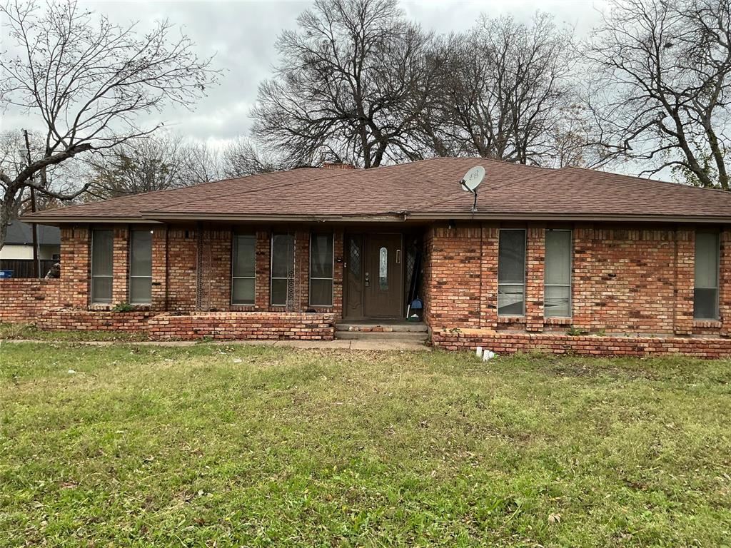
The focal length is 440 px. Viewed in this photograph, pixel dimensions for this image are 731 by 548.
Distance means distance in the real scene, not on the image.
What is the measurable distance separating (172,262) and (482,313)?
22.5ft

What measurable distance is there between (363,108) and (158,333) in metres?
20.2

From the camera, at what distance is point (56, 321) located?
9477 mm

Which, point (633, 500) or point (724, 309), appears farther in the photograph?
point (724, 309)

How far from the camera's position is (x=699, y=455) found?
12.1 ft

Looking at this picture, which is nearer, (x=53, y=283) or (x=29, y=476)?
(x=29, y=476)

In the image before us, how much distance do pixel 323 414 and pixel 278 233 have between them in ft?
20.4

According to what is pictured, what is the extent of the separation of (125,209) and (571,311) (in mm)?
9887

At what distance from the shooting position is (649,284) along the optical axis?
27.4ft

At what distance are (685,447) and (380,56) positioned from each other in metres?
26.0

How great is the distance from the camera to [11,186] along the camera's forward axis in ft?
49.2

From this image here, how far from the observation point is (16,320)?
1079cm

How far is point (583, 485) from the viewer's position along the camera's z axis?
325 centimetres

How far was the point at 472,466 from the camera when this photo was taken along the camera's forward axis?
11.6 ft

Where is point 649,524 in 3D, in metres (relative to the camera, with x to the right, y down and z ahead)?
(1.78, 1.56, 2.78)

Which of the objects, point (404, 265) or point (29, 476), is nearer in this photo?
point (29, 476)

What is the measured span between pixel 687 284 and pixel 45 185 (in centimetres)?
2309

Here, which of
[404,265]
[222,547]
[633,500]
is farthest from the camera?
[404,265]

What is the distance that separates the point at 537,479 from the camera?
3338 millimetres

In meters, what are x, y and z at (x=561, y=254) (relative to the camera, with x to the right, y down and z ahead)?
(3.79, -0.38, 8.59)

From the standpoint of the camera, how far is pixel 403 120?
78.9ft

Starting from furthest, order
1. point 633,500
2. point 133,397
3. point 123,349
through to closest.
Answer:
point 123,349 → point 133,397 → point 633,500

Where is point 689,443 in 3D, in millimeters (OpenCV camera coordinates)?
(2857, 1493, 3914)
